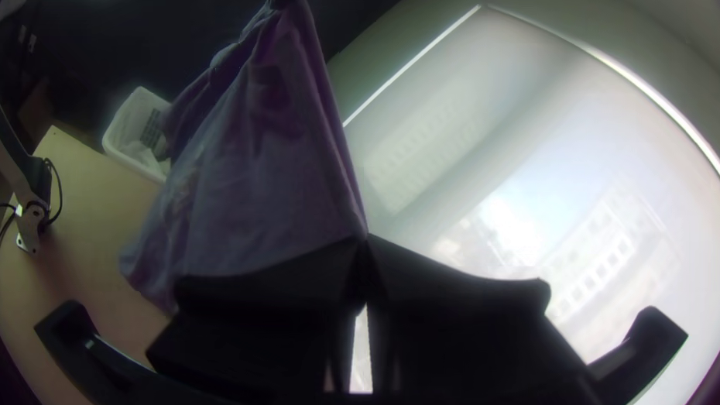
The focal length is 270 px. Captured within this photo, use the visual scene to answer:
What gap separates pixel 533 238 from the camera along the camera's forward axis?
596 mm

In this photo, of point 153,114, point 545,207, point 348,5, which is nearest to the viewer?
point 545,207

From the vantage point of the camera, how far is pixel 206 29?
99.5cm

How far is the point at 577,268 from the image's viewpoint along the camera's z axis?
0.492m

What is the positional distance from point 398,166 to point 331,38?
97.3cm

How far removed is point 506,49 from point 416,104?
429 millimetres

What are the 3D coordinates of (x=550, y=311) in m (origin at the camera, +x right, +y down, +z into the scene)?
(0.478, 0.296, 0.508)

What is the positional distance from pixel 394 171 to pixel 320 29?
1.005 metres

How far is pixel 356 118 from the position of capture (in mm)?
1151

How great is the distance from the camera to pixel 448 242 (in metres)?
0.752

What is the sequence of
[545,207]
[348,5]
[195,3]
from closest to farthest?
1. [545,207]
2. [195,3]
3. [348,5]

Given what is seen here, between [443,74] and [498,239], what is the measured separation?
662mm

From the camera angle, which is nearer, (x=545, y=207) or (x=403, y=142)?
(x=545, y=207)

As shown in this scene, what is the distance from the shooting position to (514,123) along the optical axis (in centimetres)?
70.5

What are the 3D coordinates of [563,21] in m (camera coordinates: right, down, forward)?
(0.779, -0.656, 0.601)

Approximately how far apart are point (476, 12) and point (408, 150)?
0.748 metres

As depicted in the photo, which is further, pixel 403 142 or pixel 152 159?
pixel 403 142

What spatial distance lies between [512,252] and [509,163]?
26.1 cm

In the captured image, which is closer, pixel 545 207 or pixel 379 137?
pixel 545 207

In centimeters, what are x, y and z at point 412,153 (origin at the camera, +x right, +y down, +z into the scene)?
(18.5, -17.1, 91.7)

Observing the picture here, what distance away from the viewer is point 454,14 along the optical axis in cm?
96.1

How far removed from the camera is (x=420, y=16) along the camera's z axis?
1.096m

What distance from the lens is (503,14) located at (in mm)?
794
